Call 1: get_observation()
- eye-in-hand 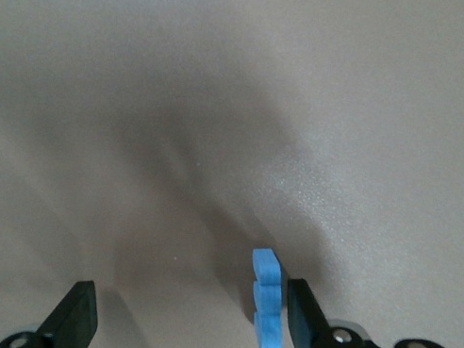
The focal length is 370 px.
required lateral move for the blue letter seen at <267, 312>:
right
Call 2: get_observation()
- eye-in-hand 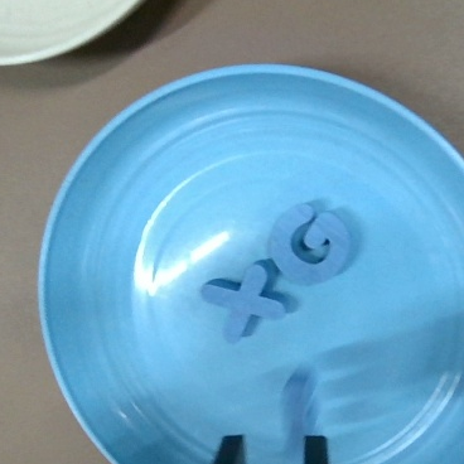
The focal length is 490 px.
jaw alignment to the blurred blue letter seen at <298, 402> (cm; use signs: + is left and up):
(-0.8, +0.1)
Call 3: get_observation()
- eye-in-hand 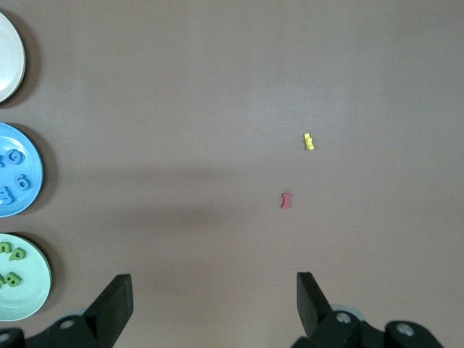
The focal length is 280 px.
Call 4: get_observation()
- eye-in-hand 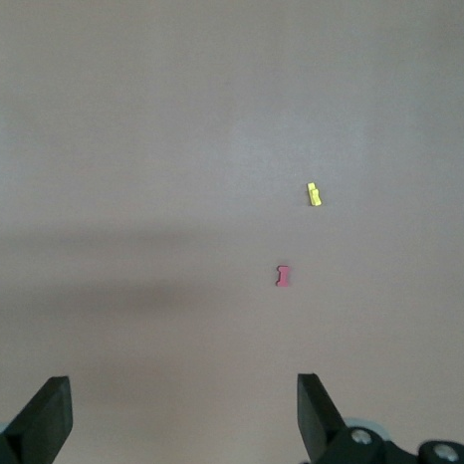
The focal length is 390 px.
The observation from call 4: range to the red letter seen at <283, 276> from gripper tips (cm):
44.2
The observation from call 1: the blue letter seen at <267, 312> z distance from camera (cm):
13.3
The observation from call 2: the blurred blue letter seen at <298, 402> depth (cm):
21.7
